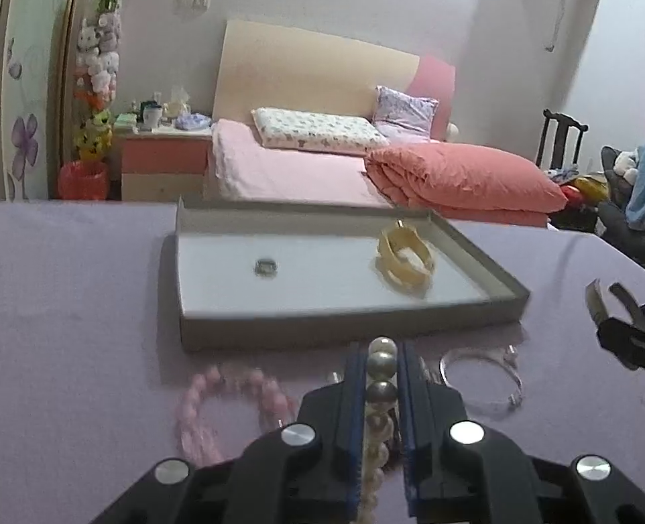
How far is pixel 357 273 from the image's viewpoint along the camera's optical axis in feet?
1.361

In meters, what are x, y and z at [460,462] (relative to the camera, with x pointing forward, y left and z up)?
(0.067, -0.024, -0.037)

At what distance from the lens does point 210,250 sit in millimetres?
399

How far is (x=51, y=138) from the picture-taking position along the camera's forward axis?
1701 mm

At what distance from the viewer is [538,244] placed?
0.588 meters

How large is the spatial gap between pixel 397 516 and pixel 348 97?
90.35 inches

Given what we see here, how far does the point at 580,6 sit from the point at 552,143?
1.303 metres

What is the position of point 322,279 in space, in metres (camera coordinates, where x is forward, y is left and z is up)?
(0.392, 0.000, -0.016)

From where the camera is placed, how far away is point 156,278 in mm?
345

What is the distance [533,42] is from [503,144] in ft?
2.784

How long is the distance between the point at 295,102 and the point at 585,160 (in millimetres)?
2156

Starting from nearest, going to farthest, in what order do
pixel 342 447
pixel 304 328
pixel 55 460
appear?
1. pixel 342 447
2. pixel 55 460
3. pixel 304 328

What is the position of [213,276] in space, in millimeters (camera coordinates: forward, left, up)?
(363, 98, -13)

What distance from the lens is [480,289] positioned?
42.6 cm

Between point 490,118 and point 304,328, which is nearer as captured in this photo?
point 304,328

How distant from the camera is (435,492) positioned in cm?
6.1

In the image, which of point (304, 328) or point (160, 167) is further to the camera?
point (160, 167)

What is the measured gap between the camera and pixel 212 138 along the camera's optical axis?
1847 mm

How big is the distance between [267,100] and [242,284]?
1.957 meters

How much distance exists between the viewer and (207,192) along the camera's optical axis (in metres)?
1.803

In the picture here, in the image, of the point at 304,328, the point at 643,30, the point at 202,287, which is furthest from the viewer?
the point at 643,30

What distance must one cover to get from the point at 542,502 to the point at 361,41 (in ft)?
7.945
